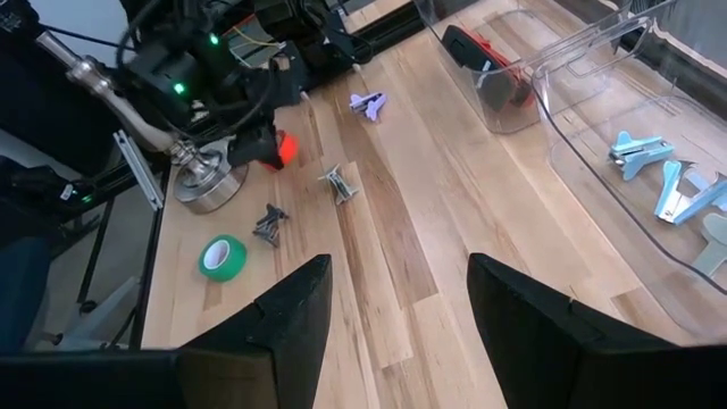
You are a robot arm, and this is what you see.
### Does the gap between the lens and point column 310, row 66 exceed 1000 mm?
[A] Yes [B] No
B

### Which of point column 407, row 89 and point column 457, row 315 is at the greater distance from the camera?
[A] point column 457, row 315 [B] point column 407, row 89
B

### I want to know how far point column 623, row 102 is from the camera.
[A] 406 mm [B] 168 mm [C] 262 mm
A

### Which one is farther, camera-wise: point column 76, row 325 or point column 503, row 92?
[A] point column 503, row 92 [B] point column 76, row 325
B

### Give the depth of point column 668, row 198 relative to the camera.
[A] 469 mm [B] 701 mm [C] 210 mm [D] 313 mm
D

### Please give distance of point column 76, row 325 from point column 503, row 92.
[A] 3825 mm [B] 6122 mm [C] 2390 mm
C

